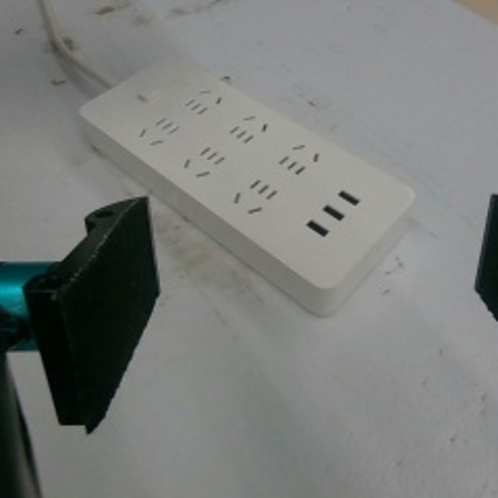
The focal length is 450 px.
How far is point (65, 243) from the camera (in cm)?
27.2
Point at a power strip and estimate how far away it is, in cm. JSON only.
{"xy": [293, 202], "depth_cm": 25.1}
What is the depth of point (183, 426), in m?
0.211
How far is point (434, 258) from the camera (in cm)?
26.3
